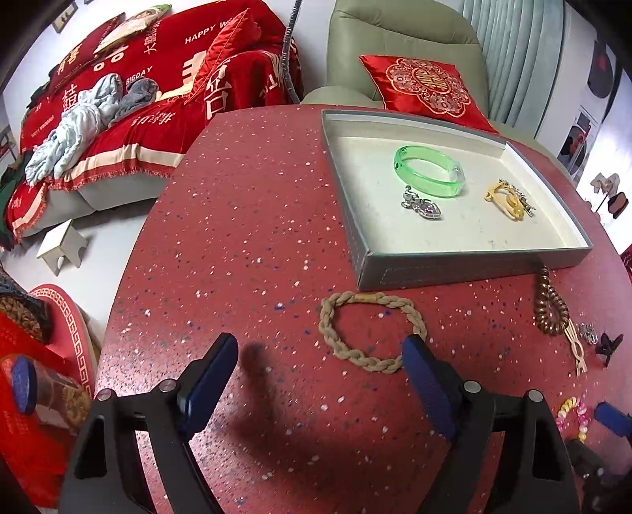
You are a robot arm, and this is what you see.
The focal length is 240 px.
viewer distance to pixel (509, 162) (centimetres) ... 25.7
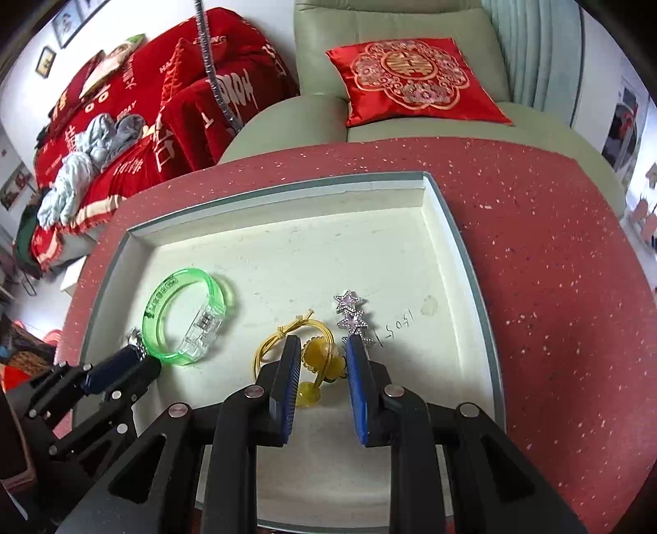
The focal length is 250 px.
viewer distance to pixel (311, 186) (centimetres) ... 17.9
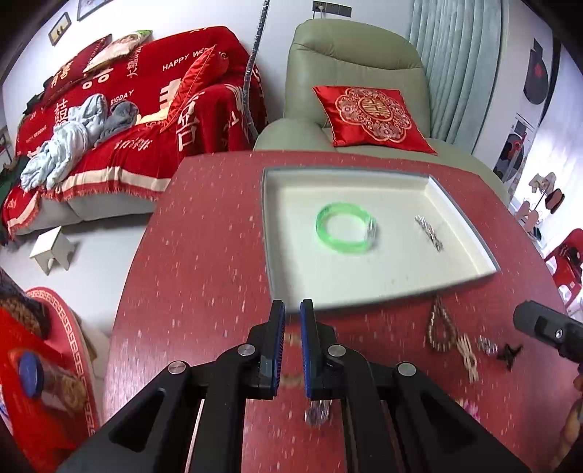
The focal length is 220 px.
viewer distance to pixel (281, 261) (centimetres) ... 23.6
